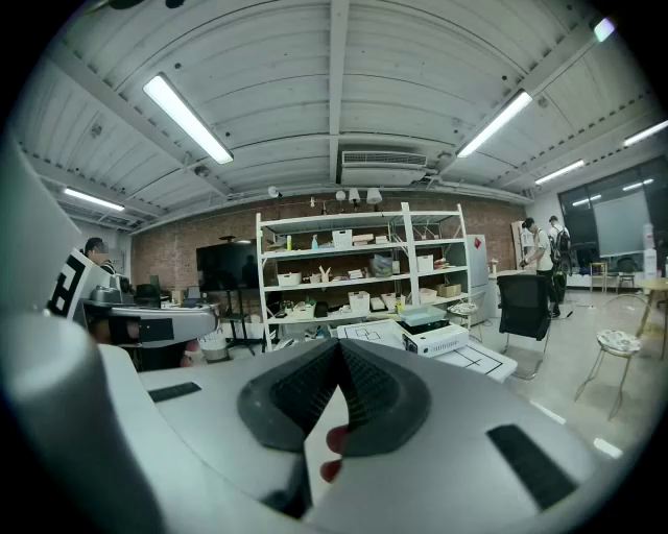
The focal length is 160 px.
**Along the viewing direction, how far away is the point at (285, 241)? A rough figure will do.**
215 centimeters

**Estimate the true distance between the point at (285, 241) and the point at (287, 162). A rough figure will do.**
133 centimeters

**Of the point at (263, 256) and the point at (332, 271), which is a longer way from the camera?**
the point at (332, 271)

